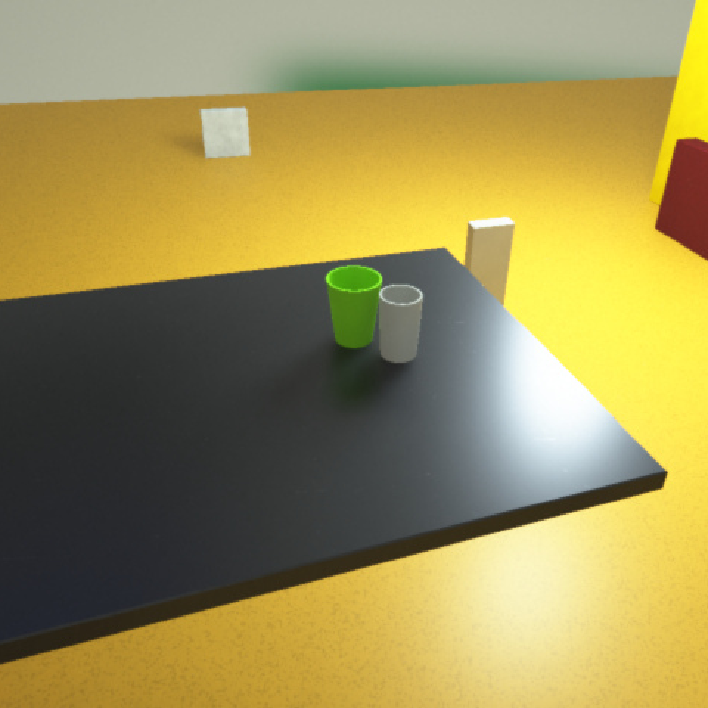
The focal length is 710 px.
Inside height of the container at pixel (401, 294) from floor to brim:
9.3 cm
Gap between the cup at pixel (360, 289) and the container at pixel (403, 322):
0.7 cm
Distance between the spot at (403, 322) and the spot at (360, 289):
11.5 cm
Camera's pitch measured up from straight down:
57°
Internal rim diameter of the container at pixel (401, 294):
5.4 cm
